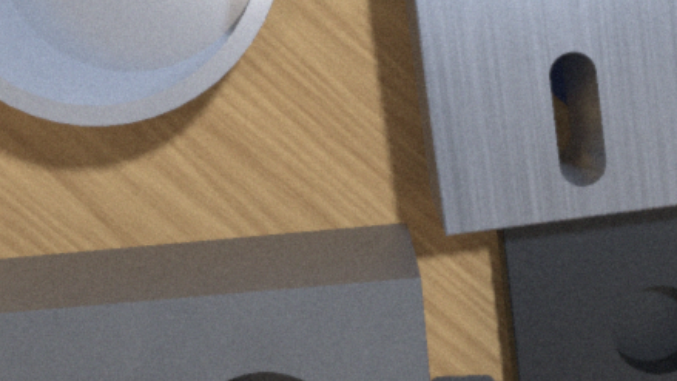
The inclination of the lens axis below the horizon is 78°.
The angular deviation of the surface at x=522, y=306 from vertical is 90°.
